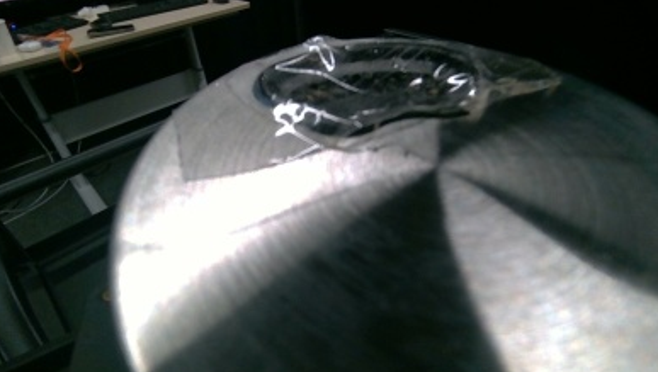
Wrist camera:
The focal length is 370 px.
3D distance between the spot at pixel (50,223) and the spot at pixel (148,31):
99.3 centimetres.
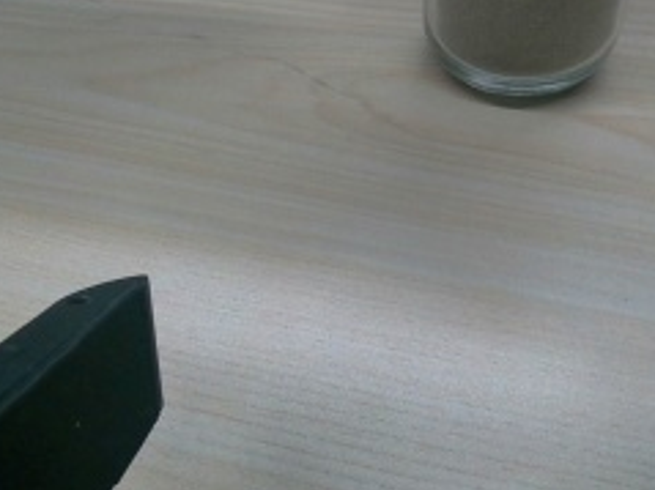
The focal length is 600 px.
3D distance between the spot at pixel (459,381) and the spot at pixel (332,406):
3.5 centimetres.
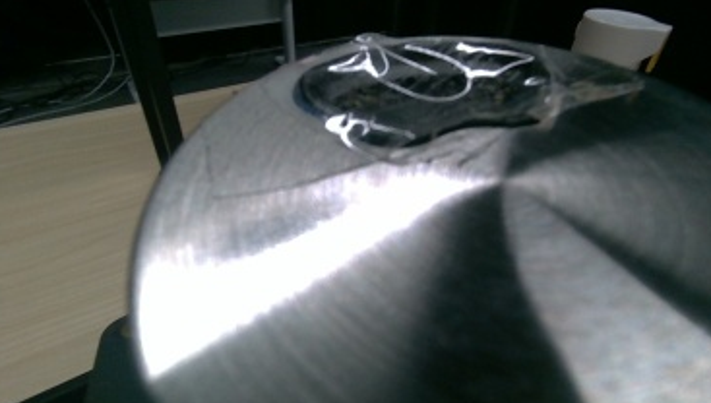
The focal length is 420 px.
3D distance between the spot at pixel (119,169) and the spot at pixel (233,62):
219.7 centimetres.
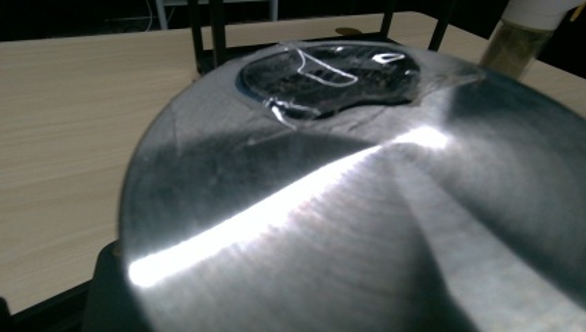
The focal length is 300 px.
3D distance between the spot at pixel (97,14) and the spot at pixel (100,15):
1.6 centimetres.
